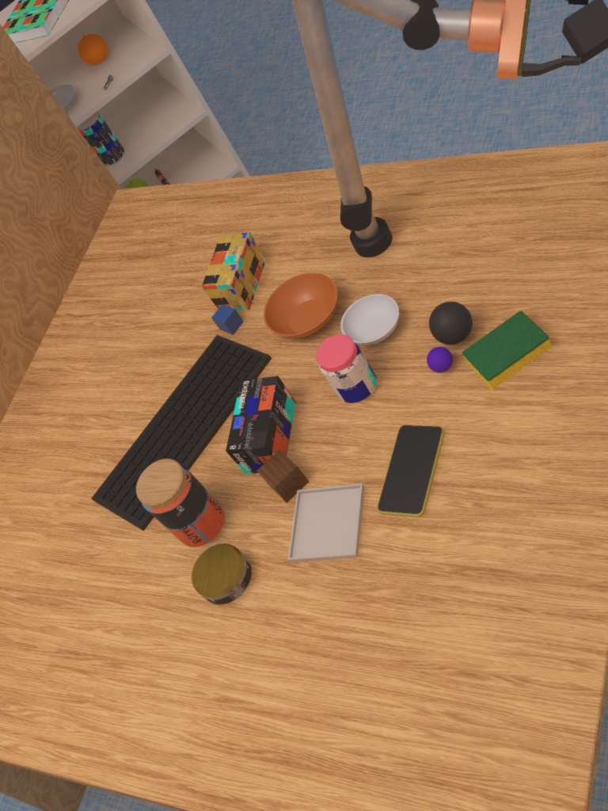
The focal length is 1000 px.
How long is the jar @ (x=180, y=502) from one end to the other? 0.15 m
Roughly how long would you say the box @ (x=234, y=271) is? 0.14 m
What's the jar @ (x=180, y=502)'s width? 0.08 m
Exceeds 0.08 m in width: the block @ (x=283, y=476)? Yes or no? no
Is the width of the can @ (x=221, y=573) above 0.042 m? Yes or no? yes
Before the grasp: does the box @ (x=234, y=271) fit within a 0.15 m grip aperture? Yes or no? yes
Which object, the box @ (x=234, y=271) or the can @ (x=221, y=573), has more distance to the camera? the box
